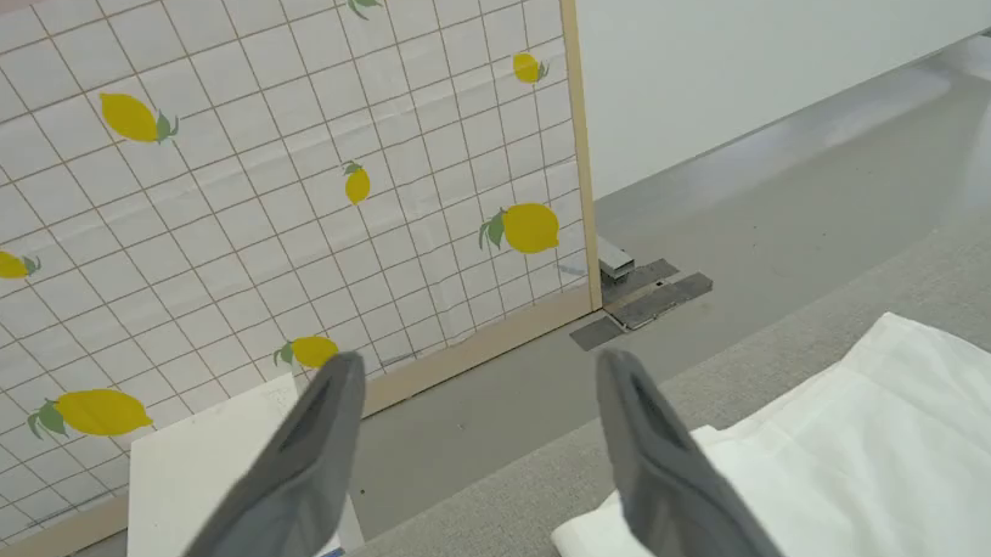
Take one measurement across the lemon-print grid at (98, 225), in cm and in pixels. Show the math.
Physical size ≈ 47.7 cm
Edge pixels: (16, 11), (173, 420)
Size in pixels = √((173 - 16)² + (420 - 11)²) = 438 px
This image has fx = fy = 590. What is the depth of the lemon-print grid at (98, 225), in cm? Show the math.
Distance = focal length · physical size / size in pixels = 590 · 47.7 / 438 = 64.3 cm
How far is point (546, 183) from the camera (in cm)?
79.5
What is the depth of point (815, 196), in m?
1.081
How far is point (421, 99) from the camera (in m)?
0.668
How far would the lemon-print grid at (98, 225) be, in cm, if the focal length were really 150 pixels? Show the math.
Distance = focal length · physical size / size in pixels = 150 · 47.7 / 438 = 16.3 cm
